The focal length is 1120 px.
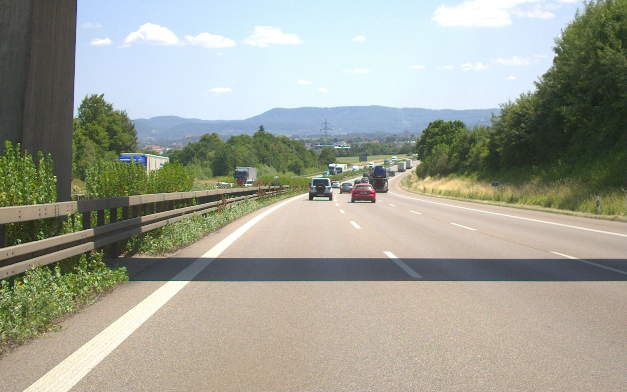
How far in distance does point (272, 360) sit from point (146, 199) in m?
13.1

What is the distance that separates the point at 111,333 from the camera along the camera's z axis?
11.2 m

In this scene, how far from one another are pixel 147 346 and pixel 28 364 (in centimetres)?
130

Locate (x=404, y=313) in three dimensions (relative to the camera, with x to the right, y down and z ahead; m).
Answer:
(1.09, 1.41, 13.08)

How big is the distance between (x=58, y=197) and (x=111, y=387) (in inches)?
285

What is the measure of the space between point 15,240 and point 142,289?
2968 millimetres

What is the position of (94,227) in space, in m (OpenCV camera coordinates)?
(-3.51, 0.57, 18.10)

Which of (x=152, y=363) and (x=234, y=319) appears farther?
(x=234, y=319)

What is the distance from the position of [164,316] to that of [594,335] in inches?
185

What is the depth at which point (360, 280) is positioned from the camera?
17304 millimetres

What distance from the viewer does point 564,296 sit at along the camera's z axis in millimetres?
15307

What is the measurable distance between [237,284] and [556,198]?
56.9 m

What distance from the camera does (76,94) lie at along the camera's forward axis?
1999 centimetres

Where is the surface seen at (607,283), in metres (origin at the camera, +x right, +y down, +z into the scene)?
(4.55, 1.40, 17.23)

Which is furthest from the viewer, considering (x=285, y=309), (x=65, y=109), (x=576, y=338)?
(x=65, y=109)

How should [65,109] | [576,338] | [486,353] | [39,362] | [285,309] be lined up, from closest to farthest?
[39,362] < [486,353] < [576,338] < [285,309] < [65,109]

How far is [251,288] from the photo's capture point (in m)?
15.9

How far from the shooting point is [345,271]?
1894 centimetres

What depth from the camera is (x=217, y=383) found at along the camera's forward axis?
28.0ft

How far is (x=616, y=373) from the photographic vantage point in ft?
29.8

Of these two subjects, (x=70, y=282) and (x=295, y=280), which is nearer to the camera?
(x=70, y=282)

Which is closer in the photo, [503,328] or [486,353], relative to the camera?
[486,353]

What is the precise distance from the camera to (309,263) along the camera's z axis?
20747 mm
